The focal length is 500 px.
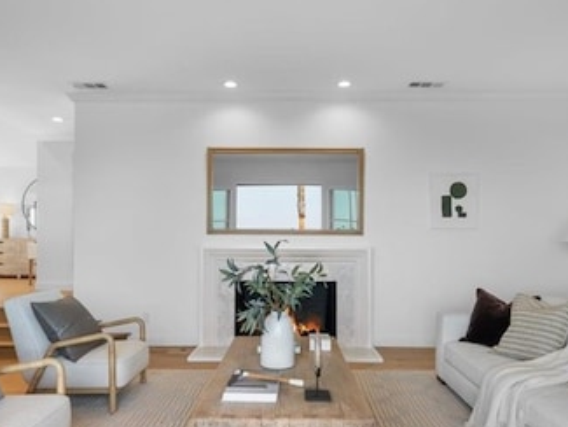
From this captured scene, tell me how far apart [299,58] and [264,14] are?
33.3 inches

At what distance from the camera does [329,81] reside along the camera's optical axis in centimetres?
487

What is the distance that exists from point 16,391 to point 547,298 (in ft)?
13.9

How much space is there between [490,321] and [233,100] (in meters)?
3.36

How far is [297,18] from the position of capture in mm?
3504

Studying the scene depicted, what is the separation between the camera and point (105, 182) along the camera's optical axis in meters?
5.37

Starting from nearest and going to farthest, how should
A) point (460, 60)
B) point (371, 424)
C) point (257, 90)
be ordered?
point (371, 424), point (460, 60), point (257, 90)

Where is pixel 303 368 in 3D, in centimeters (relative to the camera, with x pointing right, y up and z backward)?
(11, -92, -286)

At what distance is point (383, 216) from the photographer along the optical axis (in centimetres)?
530

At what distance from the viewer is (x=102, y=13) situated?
3.45 metres

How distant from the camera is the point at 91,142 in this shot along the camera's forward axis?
539 cm

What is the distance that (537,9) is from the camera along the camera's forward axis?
3.35 meters

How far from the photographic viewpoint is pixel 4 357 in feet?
16.2

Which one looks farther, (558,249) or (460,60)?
(558,249)

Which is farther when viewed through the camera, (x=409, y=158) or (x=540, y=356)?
(x=409, y=158)

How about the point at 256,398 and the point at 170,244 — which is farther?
the point at 170,244

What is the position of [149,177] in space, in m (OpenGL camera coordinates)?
(-1.44, 0.37, -5.36)

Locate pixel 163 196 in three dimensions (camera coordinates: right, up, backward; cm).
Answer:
(-129, 16, -535)

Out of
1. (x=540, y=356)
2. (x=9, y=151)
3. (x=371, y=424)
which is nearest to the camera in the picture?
(x=371, y=424)

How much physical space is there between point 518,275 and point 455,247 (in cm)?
72

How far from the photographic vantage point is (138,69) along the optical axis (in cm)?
457

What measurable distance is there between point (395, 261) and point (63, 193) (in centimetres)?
569

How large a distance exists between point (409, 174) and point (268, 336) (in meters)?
3.10
